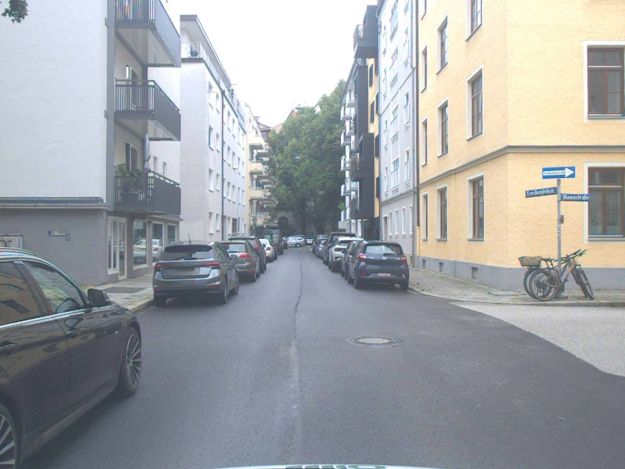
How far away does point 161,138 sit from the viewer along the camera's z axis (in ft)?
78.5

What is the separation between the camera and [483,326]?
10.3 meters

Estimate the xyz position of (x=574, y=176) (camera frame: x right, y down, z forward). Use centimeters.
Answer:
(746, -157, 1810)

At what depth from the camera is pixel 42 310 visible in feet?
13.8

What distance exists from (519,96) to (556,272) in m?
5.21

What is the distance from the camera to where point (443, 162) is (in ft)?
84.9

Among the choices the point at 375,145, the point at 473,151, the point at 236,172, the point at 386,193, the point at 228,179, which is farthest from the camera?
the point at 236,172

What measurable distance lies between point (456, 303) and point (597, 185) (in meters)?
6.68

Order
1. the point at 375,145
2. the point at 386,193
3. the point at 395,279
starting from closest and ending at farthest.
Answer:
the point at 395,279 < the point at 386,193 < the point at 375,145

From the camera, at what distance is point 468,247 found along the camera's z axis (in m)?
22.3

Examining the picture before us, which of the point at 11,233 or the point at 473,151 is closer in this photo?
the point at 11,233

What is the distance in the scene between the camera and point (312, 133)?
77.7 metres

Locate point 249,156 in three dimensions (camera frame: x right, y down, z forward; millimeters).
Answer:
(-6826, -7955, 67477)

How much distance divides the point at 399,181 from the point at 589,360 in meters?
28.5

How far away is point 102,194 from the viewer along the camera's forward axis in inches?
754

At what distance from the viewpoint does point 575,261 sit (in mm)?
15740

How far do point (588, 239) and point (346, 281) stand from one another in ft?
27.8

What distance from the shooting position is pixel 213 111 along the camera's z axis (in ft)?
146

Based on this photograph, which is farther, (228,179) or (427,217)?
(228,179)

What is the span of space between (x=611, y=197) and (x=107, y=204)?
50.1 ft

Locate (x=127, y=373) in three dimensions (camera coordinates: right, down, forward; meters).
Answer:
(-1.69, 1.21, 5.78)

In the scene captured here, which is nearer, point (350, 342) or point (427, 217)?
point (350, 342)

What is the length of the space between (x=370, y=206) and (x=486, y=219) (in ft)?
90.1
